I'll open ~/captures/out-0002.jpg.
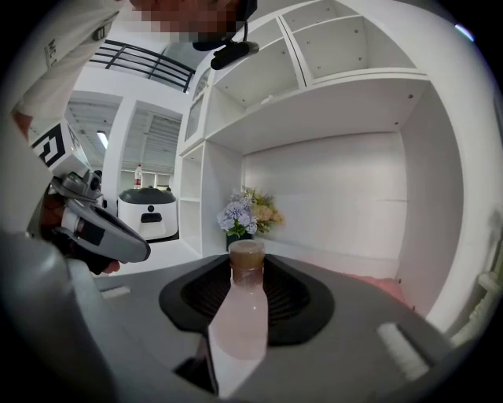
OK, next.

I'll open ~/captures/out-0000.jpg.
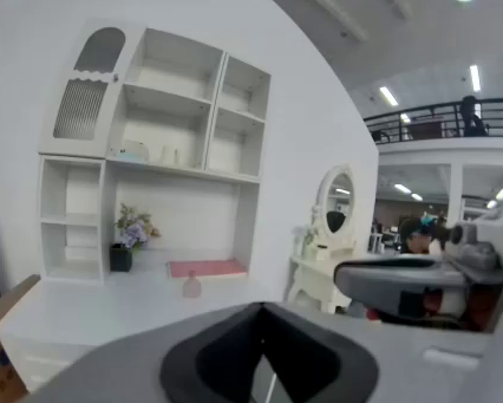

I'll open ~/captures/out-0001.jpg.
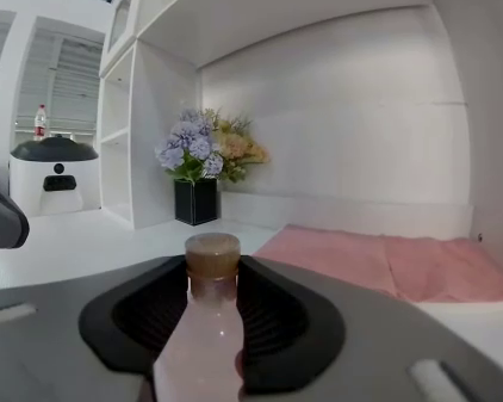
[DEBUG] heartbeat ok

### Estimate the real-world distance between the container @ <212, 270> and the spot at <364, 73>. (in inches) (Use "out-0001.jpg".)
20.4 inches

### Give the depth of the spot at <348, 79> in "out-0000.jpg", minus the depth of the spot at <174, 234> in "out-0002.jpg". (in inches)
71.9 inches

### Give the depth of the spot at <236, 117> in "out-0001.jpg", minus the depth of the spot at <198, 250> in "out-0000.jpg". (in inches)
-23.8 inches

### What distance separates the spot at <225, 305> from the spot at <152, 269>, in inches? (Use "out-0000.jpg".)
20.6 inches

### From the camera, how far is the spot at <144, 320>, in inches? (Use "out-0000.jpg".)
20.3 inches

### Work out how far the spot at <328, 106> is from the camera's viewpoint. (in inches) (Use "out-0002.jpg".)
9.7 inches

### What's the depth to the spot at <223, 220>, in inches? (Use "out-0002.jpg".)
18.3 inches

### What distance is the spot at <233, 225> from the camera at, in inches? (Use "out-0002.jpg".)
17.5 inches

